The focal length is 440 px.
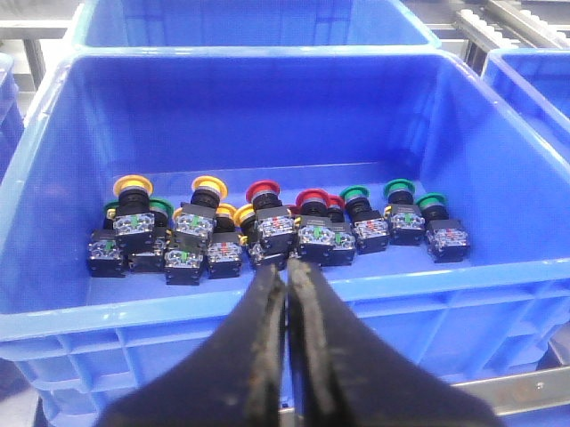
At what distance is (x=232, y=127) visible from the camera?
52.7 cm

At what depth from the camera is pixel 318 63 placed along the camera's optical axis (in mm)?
490

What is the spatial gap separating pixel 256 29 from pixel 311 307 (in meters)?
0.761

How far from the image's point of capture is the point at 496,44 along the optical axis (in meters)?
1.019

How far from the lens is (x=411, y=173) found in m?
0.593

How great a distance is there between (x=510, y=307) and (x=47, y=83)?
1.380ft

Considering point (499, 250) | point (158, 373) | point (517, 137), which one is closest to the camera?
point (158, 373)

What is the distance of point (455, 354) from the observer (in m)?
0.356

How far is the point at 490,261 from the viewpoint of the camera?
17.64 inches

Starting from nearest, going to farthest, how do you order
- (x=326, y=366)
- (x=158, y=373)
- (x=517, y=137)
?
(x=326, y=366), (x=158, y=373), (x=517, y=137)

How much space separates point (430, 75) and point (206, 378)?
52.5cm

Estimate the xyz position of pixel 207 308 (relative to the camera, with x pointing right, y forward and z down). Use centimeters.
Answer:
(-4.3, 24.1, 6.3)

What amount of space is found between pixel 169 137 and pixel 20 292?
276mm

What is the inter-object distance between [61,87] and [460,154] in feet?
1.349

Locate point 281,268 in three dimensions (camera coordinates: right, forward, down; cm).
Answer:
(-0.4, 45.7, 7.8)

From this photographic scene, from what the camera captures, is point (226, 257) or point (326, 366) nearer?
point (326, 366)

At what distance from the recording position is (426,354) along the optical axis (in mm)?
342

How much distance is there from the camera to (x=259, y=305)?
0.090 m

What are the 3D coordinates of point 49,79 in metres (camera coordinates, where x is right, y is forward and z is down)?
(-0.216, 0.403, -0.105)

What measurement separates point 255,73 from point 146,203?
0.601 feet

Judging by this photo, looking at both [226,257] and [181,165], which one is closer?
[226,257]

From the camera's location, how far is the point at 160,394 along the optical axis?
0.058m

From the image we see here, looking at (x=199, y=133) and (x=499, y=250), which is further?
(x=199, y=133)
